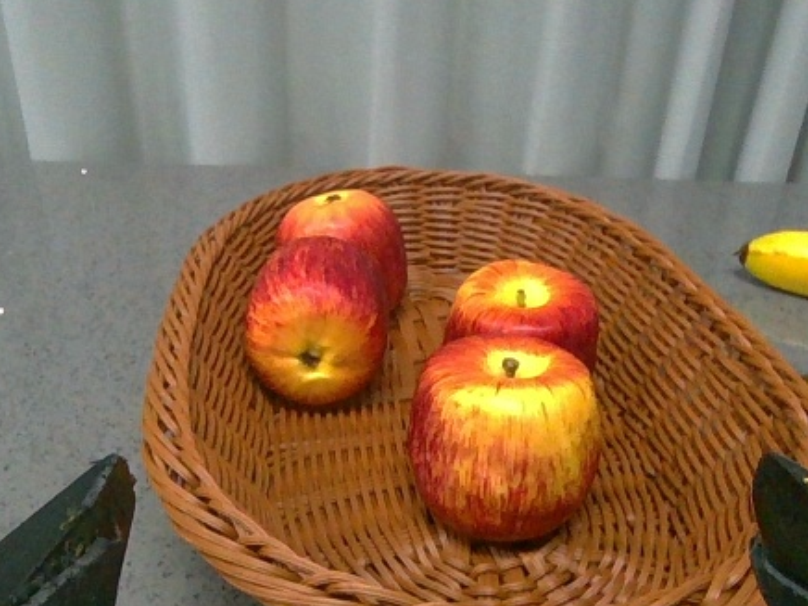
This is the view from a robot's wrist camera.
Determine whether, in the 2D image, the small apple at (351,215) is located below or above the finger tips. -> above
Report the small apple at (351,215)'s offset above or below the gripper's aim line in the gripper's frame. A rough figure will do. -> 7cm down
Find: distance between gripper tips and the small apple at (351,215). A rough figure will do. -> 28cm
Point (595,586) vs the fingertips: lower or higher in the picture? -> lower
